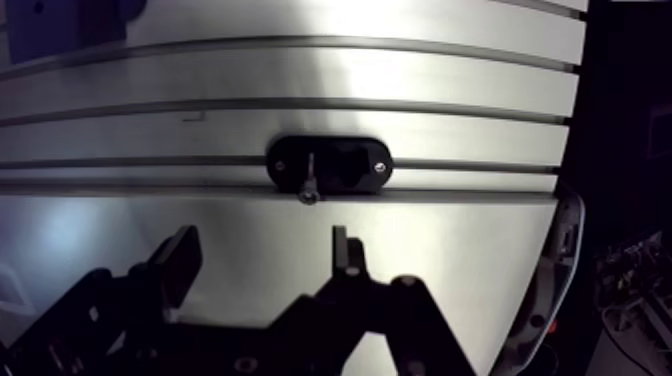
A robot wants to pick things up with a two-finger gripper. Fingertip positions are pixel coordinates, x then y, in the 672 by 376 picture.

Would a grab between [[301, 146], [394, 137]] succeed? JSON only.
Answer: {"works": false, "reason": "misses"}

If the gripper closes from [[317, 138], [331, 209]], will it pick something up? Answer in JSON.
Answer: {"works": true}

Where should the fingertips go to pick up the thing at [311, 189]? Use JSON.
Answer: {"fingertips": [[321, 139], [327, 209]]}

